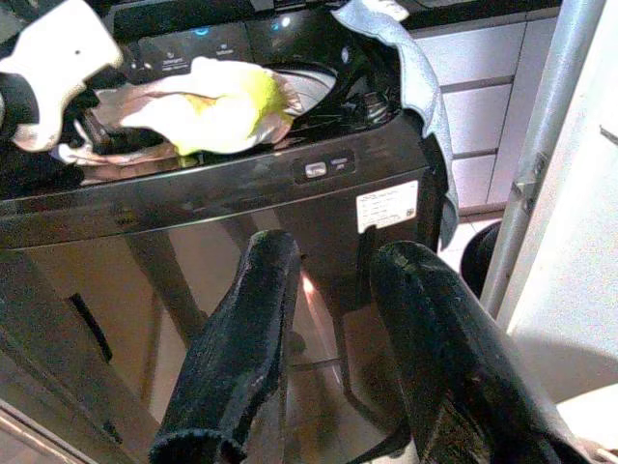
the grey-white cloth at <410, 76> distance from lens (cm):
33.2
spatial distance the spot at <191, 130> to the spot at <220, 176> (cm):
6.0
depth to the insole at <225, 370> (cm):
Insole not visible.
